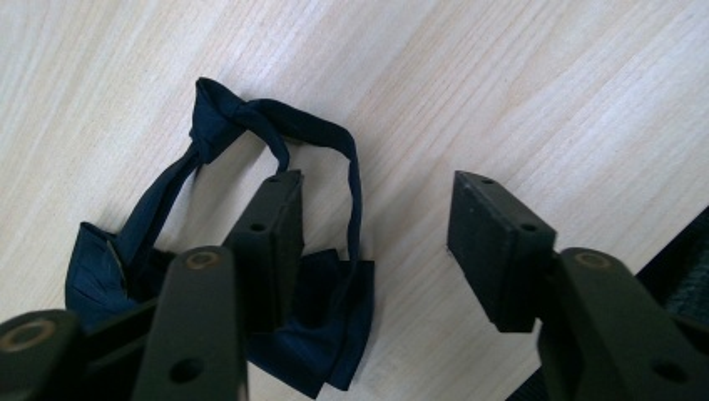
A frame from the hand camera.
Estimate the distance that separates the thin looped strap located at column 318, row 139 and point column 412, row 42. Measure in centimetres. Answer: Approximately 5 cm.
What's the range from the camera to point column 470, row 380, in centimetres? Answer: Approximately 13 cm.
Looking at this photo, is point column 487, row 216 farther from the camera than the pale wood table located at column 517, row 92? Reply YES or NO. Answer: NO.
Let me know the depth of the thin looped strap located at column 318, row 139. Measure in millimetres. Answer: Approximately 125 mm.
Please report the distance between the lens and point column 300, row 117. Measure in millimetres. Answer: Approximately 117 mm.
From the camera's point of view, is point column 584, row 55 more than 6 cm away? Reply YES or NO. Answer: YES.
